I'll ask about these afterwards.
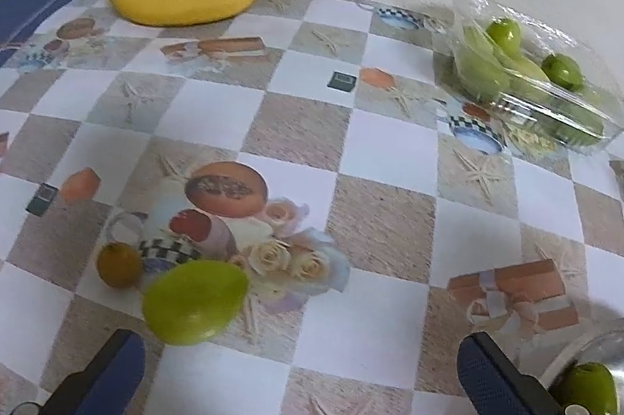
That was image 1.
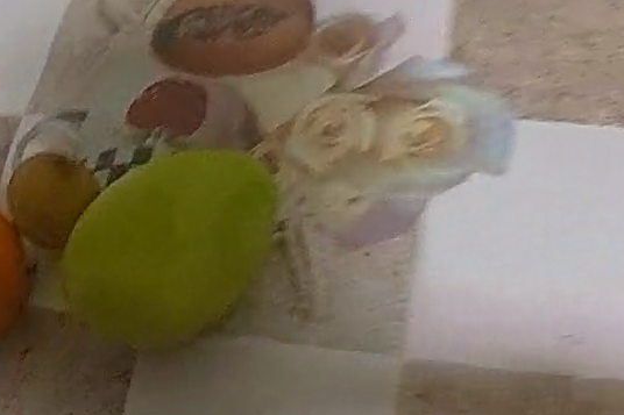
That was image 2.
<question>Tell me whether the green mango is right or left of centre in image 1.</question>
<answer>left</answer>
